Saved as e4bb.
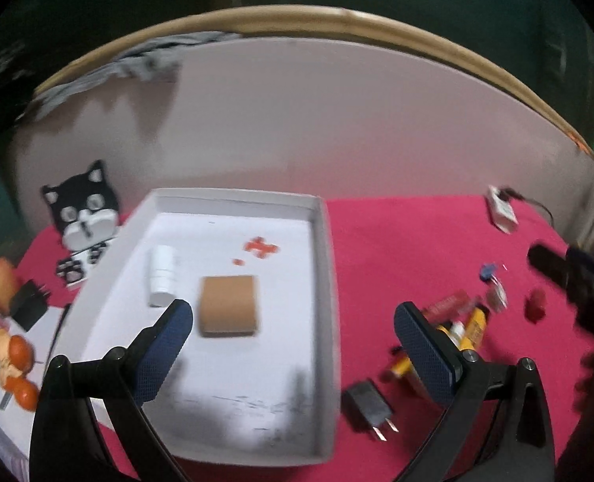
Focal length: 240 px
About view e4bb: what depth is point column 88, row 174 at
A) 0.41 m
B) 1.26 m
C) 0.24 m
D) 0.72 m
C) 0.24 m
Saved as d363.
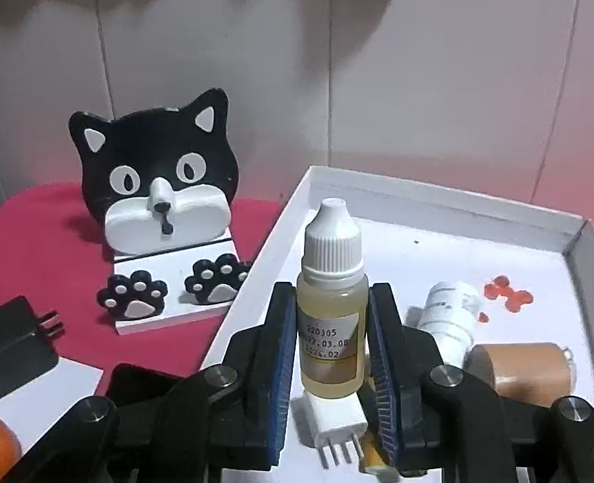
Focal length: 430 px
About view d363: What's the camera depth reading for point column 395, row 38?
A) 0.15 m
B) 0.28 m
B) 0.28 m
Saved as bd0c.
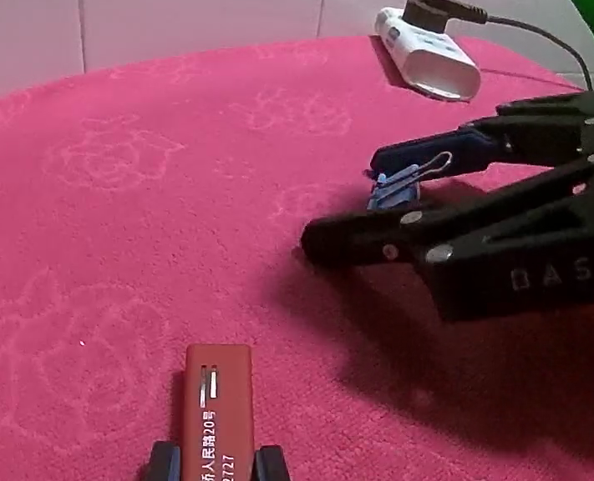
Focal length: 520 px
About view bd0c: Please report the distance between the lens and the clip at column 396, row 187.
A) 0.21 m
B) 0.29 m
A) 0.21 m
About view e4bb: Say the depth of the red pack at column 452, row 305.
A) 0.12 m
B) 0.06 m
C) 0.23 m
C) 0.23 m
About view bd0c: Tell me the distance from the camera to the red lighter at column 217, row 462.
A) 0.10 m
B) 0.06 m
A) 0.10 m
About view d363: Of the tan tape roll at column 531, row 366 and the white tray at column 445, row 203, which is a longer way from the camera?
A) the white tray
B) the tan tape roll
A) the white tray
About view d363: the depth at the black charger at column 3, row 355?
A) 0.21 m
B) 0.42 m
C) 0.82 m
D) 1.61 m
A) 0.21 m
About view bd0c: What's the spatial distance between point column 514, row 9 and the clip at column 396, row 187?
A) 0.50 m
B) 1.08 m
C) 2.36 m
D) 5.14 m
A) 0.50 m
